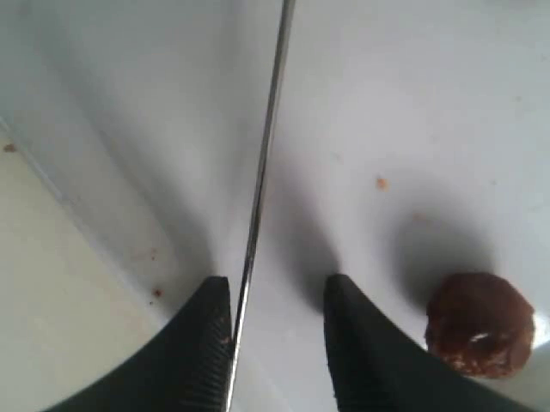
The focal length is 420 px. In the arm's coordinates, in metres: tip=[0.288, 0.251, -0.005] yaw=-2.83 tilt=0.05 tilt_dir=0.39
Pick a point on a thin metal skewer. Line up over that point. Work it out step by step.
Thin metal skewer: pixel (259, 195)
Spot straight below the gripper: (279, 299)
Error right in the picture ~ -0.007 m
Error up in the picture ~ 0.032 m
Picture right, in the arm's axes = (cos(yaw), sin(yaw)) = (cos(-2.83), sin(-2.83)) = (-0.952, -0.307)
Picture up, in the arm's axes = (-sin(yaw), cos(yaw)) = (0.307, -0.952)
Move = error right * picture right + error up * picture up = -0.007 * (-0.952, -0.307) + 0.032 * (0.307, -0.952) = (0.016, -0.028) m
Goal = tip + move = (0.288, 0.251) + (0.016, -0.028) = (0.304, 0.223) m
Distance to move = sqrt(0.016**2 + (-0.028)**2) = 0.032 m
Lined up already (within 0.02 m)? 0.032 >= 0.02, so no
